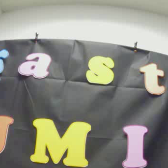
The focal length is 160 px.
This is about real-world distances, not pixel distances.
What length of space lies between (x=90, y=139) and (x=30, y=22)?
4.976ft

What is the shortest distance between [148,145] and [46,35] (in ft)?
4.334

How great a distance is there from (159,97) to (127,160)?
21.81 inches

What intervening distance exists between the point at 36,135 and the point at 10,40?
3.126 feet

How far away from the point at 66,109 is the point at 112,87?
1.141ft

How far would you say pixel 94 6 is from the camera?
1688 mm

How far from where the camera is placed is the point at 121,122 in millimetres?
908

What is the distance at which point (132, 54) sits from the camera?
1219mm

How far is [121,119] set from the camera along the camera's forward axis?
36.14 inches

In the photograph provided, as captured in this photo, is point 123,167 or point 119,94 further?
point 119,94

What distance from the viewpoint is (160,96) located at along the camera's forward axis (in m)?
1.007

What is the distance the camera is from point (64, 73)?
106.1cm

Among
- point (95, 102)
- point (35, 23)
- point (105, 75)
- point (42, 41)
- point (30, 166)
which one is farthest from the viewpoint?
point (35, 23)

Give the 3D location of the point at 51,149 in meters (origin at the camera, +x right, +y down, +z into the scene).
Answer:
(-0.192, 0.411, 0.789)

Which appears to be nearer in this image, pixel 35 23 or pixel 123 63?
pixel 123 63

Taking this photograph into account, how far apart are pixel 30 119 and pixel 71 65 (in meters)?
0.501

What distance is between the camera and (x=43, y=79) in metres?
1.016

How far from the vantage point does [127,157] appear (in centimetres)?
78.5

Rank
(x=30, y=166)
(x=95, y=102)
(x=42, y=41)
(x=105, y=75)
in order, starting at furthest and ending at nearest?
(x=42, y=41) > (x=105, y=75) > (x=95, y=102) > (x=30, y=166)

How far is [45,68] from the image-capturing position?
1063 millimetres

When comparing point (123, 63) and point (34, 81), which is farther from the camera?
point (123, 63)

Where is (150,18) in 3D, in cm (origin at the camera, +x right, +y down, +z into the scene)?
(75.2, -97.6, 159.6)

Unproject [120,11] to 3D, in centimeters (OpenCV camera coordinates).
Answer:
(39.4, -103.7, 163.6)
